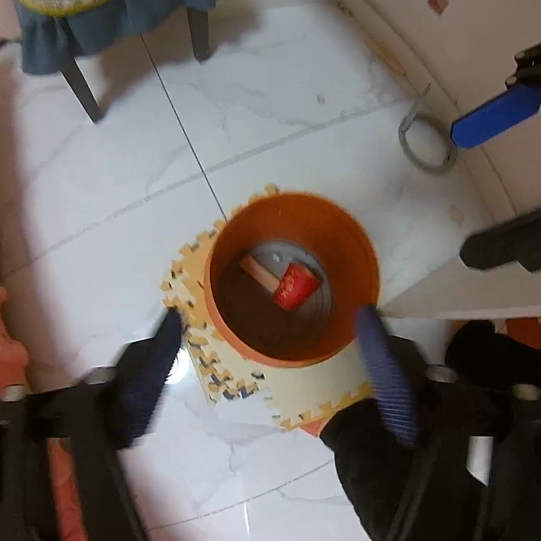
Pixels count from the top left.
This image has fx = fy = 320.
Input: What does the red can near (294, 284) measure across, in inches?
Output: 2.5
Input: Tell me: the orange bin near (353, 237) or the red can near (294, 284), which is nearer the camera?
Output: orange bin
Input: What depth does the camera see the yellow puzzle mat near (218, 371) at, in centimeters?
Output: 62.0
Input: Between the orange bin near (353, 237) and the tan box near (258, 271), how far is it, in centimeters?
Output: 23.3
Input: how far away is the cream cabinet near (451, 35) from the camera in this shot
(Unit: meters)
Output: 0.653
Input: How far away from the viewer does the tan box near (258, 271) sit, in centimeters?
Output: 60.0
